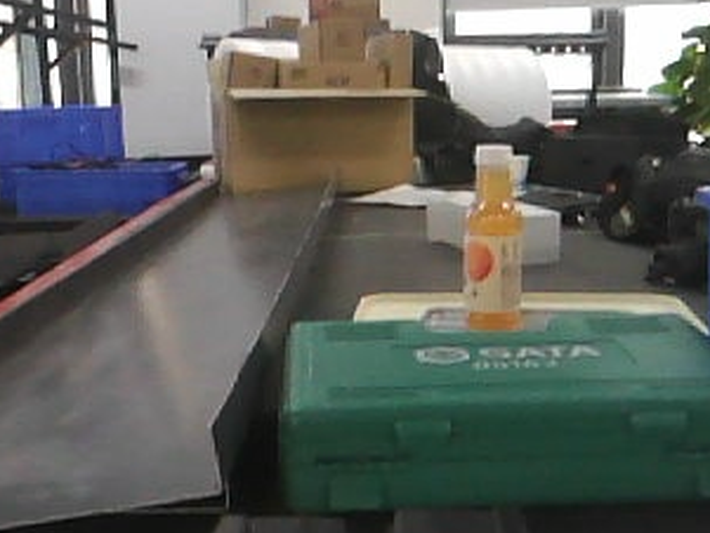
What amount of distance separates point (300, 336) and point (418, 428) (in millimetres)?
215

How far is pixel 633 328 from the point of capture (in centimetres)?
94.8

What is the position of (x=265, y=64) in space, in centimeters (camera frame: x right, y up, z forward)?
(-21.4, 48.6, 282.3)

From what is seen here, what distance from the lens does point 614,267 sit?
168.8cm

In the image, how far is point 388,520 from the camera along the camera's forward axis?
0.782m

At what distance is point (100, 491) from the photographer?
68.8cm

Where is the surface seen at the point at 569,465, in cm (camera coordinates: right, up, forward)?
(14.2, -13.2, 76.4)

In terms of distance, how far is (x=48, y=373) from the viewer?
107.7cm

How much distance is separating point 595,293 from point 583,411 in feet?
2.474

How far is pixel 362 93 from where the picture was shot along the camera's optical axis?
2.682 meters

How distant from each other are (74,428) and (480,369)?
310 millimetres

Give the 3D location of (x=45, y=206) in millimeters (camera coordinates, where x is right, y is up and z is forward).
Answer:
(-838, 163, 3191)

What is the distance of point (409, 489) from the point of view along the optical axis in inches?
30.08

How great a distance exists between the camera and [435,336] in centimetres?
93.9

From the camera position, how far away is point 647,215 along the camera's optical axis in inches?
77.63
